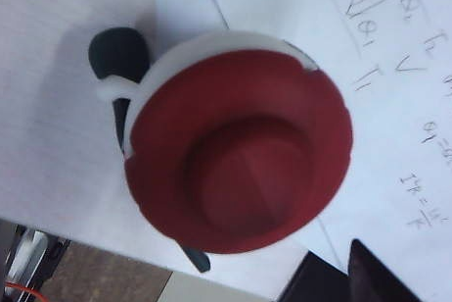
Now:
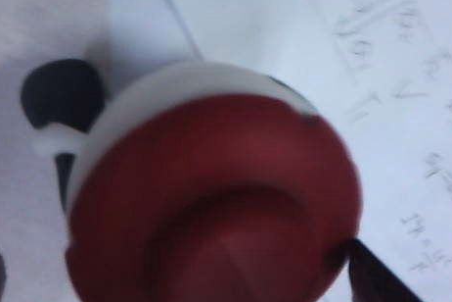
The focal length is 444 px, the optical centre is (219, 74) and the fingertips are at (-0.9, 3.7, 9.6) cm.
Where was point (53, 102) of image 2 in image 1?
[112, 59]
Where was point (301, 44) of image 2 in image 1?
[315, 21]
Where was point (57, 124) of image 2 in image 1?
[115, 76]
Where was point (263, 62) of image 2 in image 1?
[282, 34]
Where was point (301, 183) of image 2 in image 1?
[305, 118]
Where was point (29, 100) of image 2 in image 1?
[95, 56]
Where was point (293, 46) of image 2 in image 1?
[307, 22]
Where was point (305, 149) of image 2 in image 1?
[310, 93]
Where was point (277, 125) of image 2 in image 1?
[288, 73]
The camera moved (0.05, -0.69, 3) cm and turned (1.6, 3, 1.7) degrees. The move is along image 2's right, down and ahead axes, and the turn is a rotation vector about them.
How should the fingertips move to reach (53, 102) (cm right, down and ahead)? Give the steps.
Same point in image 1: (112, 59)
Lens distortion: small
Without the rotation = (112, 59) rotated by (-1.6, -3, -1.7) degrees = (87, 75)
Disparity in x = 87 - 53 = 34 px
Pixels from centre = 87 - 219 = -132 px
Depth = (focal length * move right - pixels from centre * move ahead) / disparity = (444 * 0.05 - (-132) * 3) / 34 = (22.2 - (-396)) / 34 = 418.2 / 34 = 12.3 cm
Right of the camera = (x - centre x) * depth / focal length = (53 - 219) * 12.3 / 444 = -4.6 cm
Down from the camera = (y - centre y) * depth / focal length = (102 - 74) * 12.3 / 444 = 0.8 cm
From the fingertips = (right, down, depth) - fingertips = (-4.6, 0.8, 12.3) - (-0.9, 3.7, 9.6) = (-3.7, -2.9, 2.7) cm
If I closed now, would that point be between the fingertips? no
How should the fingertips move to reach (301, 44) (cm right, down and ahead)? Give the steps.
Same point in image 1: (315, 21)
Lens distortion: small
Without the rotation = (315, 21) rotated by (-1.6, -3, -1.7) degrees = (289, 32)
Disparity in x = 289 - 301 = -12 px
Pixels from centre = 289 - 219 = 70 px
Depth = (focal length * move right - pixels from centre * move ahead) / disparity = (444 * 0.05 - 70 * 3) / (-12) = (22.2 - 210) / (-12) = -187.8 / (-12) = 15.7 cm
Right of the camera = (x - centre x) * depth / focal length = (301 - 219) * 15.7 / 444 = 2.9 cm
Down from the camera = (y - centre y) * depth / focal length = (44 - 74) * 15.7 / 444 = -1.1 cm
From the fingertips = (right, down, depth) - fingertips = (2.9, -1.1, 15.7) - (-0.9, 3.7, 9.6) = (3.8, -4.8, 6.1) cm
If I closed now, would that point be between the fingertips? no
